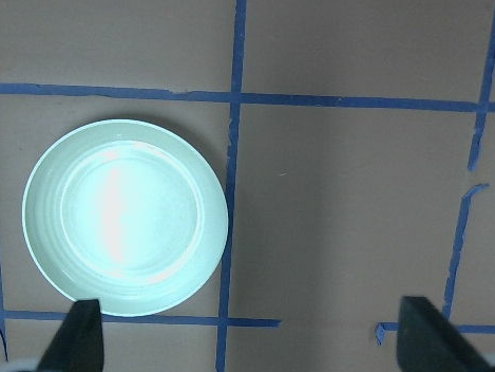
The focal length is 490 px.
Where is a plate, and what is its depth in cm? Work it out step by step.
Position in the image: (126, 214)
Opposite edges: (28, 178), (221, 254)
Apparent size = √((221 − 28)² + (254 − 178)²) = 207 px
Real size ≈ 19.8 cm
Distance from the camera = focal length × real size ÷ apparent size = 490 × 19.8 ÷ 207 = 46.9 cm
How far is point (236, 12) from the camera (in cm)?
45.0
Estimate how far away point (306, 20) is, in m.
0.45
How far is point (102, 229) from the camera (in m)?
0.49
